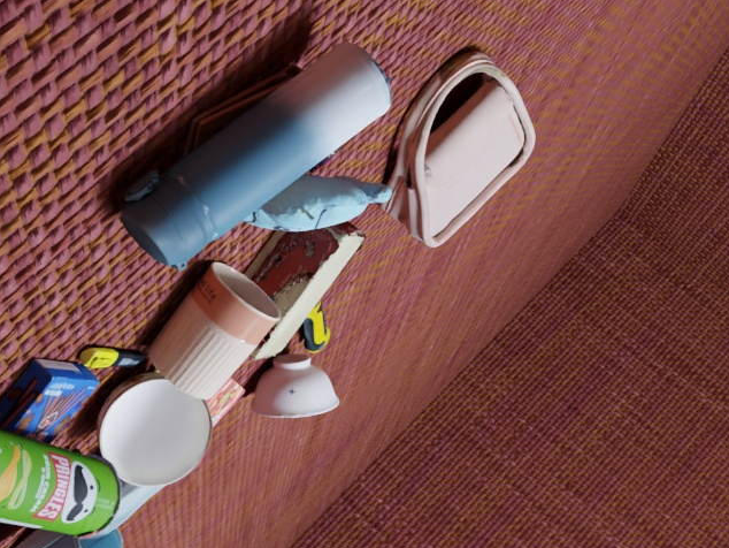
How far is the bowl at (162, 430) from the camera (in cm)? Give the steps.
Opposite edges: (97, 427), (212, 427)
Real size across the line of sight ≈ 11.2 cm
Apparent size = 212 − 97 = 115 px
Focal length ≈ 1060 px
Depth = focal length × real size / apparent size = 1060 × 11.2 / 115 = 103.2 cm
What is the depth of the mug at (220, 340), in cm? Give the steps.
Opposite edges: (252, 281), (174, 385)
Real size across the line of sight ≈ 12.4 cm
Apparent size = √((252 − 174)² + (385 − 281)²) = 130 px
Depth = focal length × real size / apparent size = 1060 × 12.4 / 130 = 101.1 cm
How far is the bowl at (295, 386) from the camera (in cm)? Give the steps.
Opposite edges: (252, 401), (339, 401)
Real size across the line of sight ≈ 11.6 cm
Apparent size = 339 − 252 = 87 px
Depth = focal length × real size / apparent size = 1060 × 11.6 / 87 = 141.3 cm
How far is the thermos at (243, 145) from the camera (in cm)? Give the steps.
Opposite edges: (138, 244), (376, 63)
Real size across the line of sight ≈ 22.0 cm
Apparent size = √((376 − 138)² + (244 − 63)²) = 299 px
Depth = focal length × real size / apparent size = 1060 × 22.0 / 299 = 78.0 cm
